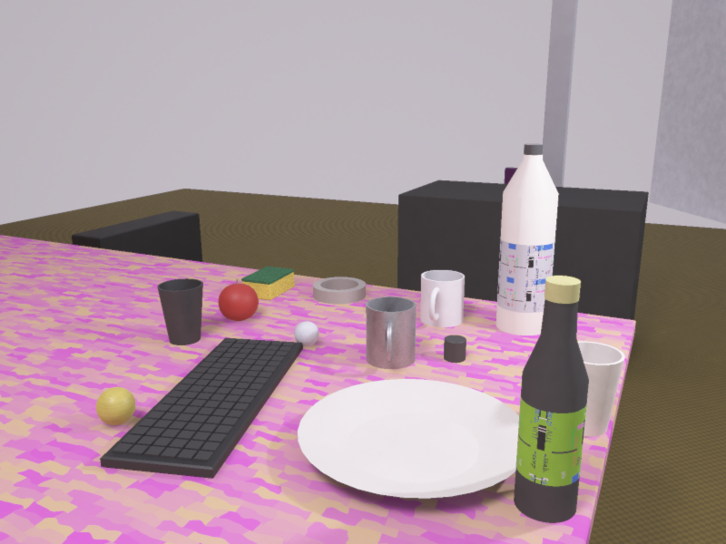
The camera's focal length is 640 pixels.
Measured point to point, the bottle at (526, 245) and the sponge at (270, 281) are 49.8cm apart.
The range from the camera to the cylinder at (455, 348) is 96.3cm.
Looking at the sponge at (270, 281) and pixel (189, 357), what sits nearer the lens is pixel (189, 357).
